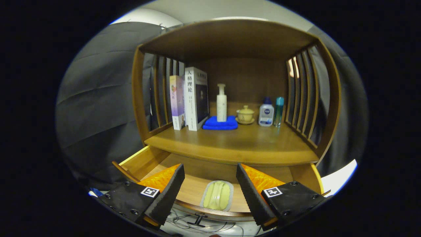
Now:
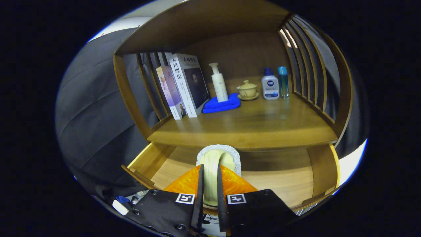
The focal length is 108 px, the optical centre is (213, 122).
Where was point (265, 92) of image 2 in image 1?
[260, 119]
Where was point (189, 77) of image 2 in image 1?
[198, 93]
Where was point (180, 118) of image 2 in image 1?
[179, 128]
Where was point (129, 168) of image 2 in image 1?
[120, 165]
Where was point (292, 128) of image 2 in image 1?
[280, 150]
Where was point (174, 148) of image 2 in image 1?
[167, 155]
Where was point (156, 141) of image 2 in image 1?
[153, 145]
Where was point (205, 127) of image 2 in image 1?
[202, 141]
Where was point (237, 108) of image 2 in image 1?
[234, 130]
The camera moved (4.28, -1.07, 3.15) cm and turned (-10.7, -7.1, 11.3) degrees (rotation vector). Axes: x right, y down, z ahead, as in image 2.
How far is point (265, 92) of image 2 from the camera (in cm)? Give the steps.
Match in image 1: (260, 119)
Lens distortion: too large to triangulate
Depth ≈ 35.9 cm
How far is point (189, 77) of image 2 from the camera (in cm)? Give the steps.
Match in image 1: (198, 93)
Lens distortion: too large to triangulate
Depth ≈ 34.5 cm
